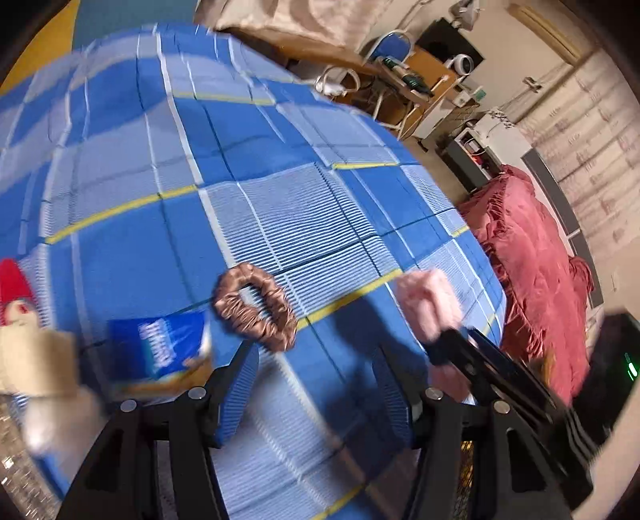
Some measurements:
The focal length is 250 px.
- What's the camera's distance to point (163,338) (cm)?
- Point (163,338) is at a depth of 12.7 cm.
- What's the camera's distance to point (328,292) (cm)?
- Point (328,292) is at a depth of 22.1 cm.
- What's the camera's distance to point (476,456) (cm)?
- Point (476,456) is at a depth of 5.4 cm.
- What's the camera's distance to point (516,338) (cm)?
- Point (516,338) is at a depth of 60.7 cm.
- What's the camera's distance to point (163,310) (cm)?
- Point (163,310) is at a depth of 15.7 cm.
